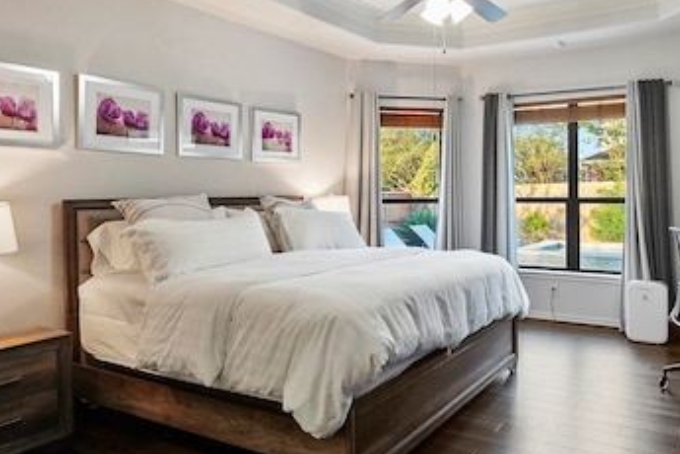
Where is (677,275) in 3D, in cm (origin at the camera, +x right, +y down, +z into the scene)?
(302, 45, 418)

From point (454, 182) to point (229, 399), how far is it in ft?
11.4

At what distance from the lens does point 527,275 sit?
5200mm

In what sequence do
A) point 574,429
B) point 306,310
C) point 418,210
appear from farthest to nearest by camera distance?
point 418,210 → point 574,429 → point 306,310

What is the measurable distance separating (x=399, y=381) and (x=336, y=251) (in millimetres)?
1495

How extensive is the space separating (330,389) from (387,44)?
362 centimetres

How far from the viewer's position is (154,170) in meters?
4.04

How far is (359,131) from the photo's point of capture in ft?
17.6

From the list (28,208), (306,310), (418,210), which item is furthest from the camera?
(418,210)

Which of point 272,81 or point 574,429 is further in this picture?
point 272,81

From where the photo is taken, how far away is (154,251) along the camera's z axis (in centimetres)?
319

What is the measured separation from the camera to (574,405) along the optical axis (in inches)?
121

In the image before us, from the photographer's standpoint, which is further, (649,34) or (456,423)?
(649,34)

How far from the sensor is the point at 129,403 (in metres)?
3.22

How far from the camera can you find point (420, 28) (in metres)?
4.86

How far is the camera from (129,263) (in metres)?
3.40

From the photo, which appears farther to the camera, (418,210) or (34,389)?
(418,210)

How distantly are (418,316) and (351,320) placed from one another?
1.53 ft

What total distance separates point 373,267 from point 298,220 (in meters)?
1.22

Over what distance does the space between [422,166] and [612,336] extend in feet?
8.53

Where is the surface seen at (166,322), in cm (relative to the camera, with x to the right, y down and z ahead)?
(-80, 46, 286)

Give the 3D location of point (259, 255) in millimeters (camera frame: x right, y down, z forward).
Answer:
(-475, 175, 3623)

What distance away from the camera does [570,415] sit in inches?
116
